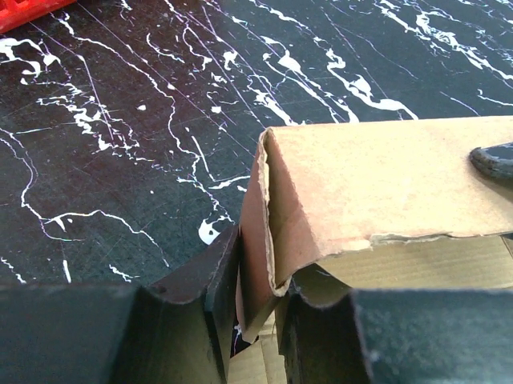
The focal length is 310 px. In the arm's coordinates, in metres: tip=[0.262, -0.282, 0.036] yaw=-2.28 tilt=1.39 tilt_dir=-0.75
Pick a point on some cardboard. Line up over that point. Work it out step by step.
Cardboard: at (378, 196)
Spot straight below the gripper: (253, 235)
Offset right in the picture ≈ 0.024 m
Offset up in the picture ≈ -0.014 m (measured in the arm's xy plane; from this camera angle, the point appears above the landing spot)
Picture right, in the arm's axes = (cos(yaw), sin(yaw)) = (cos(-2.28), sin(-2.28)) = (-0.651, -0.759)
Picture up, in the arm's axes = (-sin(yaw), cos(yaw)) = (0.759, -0.651)
Move = offset right × picture right + offset up × picture up = 0.024 × (-0.651, -0.759) + (-0.014) × (0.759, -0.651) = (-0.026, -0.009) m
Target = tip + move = (0.262, -0.282) + (-0.026, -0.009) = (0.236, -0.291) m
Distance to move = √((-0.026)² + (-0.009)²) = 0.028 m
Already lined up (within 0.02 m)? 0.028 ≥ 0.02, so no
